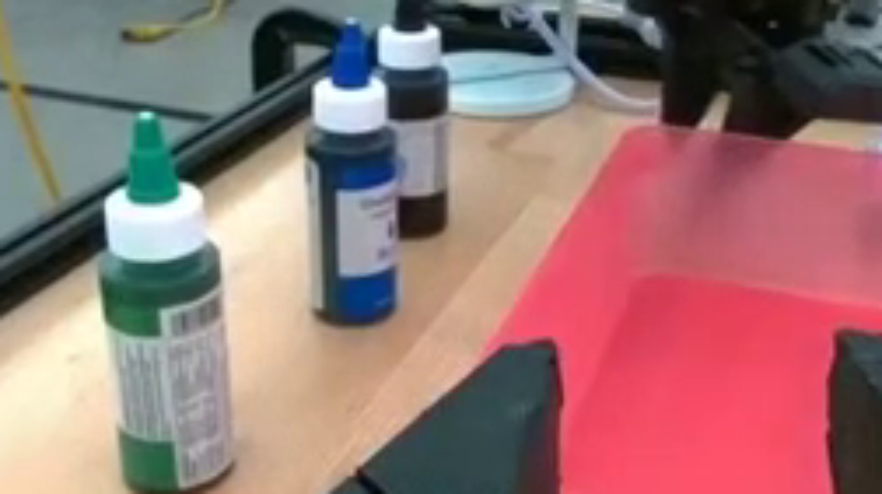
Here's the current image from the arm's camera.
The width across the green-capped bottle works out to 32 mm.
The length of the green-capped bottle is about 117 mm.
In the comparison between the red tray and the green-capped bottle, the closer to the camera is the green-capped bottle.
